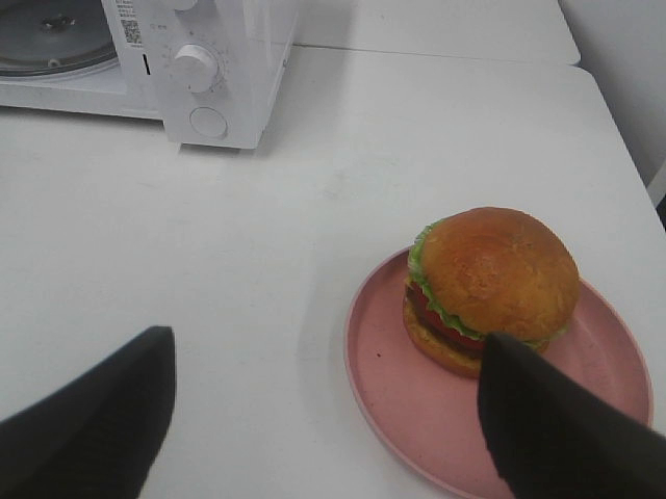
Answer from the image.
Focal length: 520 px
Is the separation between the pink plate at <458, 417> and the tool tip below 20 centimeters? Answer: No
